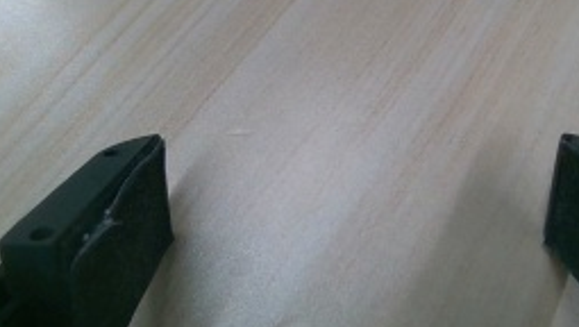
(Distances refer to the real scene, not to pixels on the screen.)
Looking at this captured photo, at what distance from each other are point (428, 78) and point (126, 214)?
0.080 meters

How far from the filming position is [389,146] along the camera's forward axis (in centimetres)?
11.3

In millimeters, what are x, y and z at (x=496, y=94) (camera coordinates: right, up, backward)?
(51, 17, -118)

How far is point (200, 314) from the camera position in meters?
0.098

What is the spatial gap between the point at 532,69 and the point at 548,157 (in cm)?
2.5

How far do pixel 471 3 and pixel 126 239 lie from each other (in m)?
0.108

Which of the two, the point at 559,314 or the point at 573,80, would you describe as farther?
the point at 573,80

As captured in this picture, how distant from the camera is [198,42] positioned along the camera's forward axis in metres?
0.127

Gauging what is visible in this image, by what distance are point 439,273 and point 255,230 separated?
0.039 meters

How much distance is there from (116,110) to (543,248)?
0.330 ft

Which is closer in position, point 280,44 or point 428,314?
point 428,314

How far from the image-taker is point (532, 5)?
13.0 cm

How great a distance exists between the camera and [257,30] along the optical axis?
0.420 ft

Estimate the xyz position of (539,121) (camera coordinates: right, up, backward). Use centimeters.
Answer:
(6.0, 1.0, -11.5)

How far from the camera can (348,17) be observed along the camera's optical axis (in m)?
0.129

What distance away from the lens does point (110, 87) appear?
12.2 centimetres

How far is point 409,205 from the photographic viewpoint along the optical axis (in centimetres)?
10.7

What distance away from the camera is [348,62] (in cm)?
12.3

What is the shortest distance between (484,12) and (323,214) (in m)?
0.073

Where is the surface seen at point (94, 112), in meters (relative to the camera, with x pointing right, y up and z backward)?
(-0.046, 0.012, -0.119)

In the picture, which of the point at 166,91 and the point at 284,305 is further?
the point at 166,91
